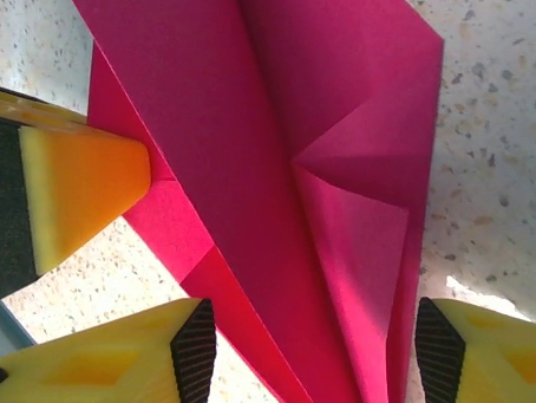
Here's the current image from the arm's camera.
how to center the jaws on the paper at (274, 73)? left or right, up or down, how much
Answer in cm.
1.1 cm left, then 3.4 cm up
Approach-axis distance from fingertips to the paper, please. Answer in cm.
roughly 5.5 cm
